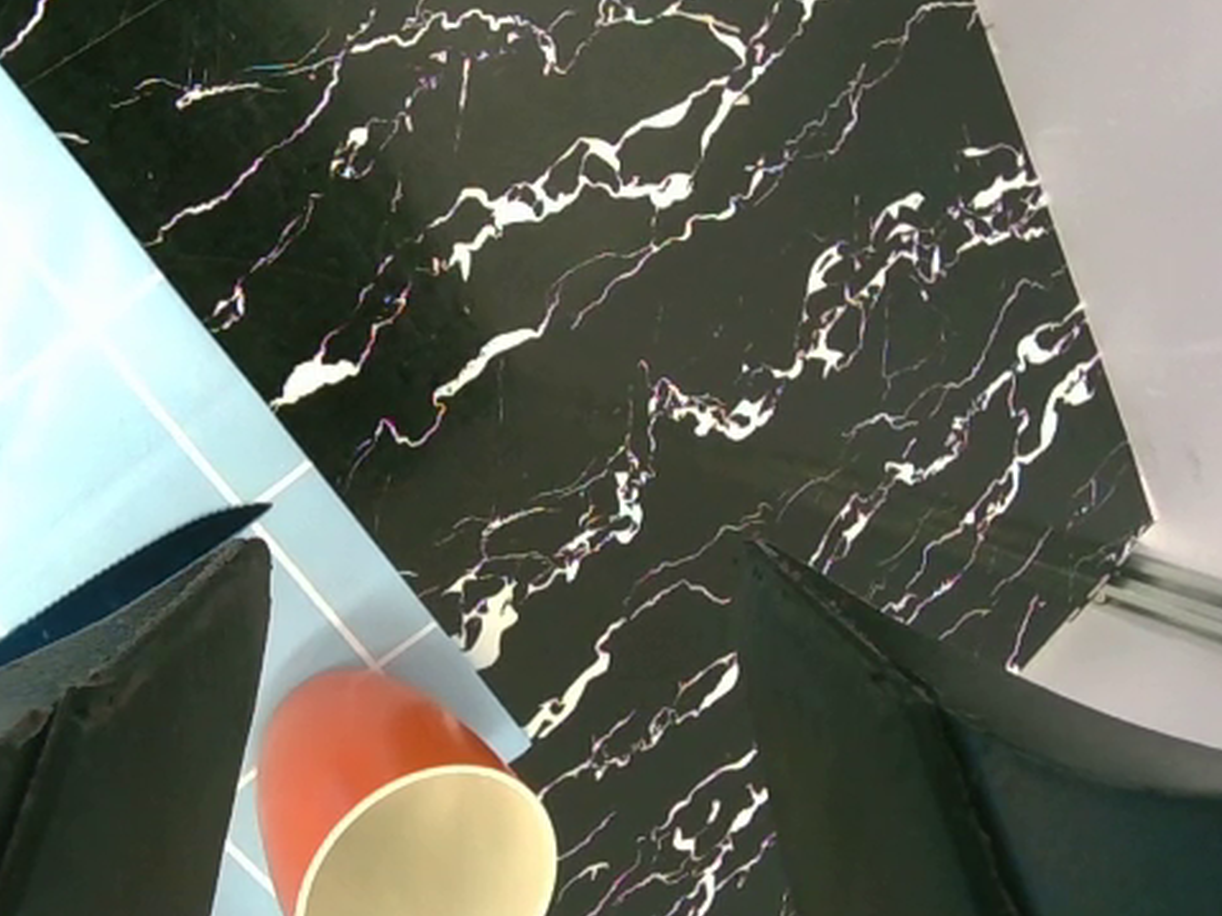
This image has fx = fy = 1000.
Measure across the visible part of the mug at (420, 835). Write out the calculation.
True span: about 8.2 cm
Endpoints: (272, 871), (542, 806)
Span in pixels = sqrt((542 - 272)^2 + (871 - 806)^2) = 278 px
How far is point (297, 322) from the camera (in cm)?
34.7
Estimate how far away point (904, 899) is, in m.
0.086
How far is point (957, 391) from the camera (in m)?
0.496
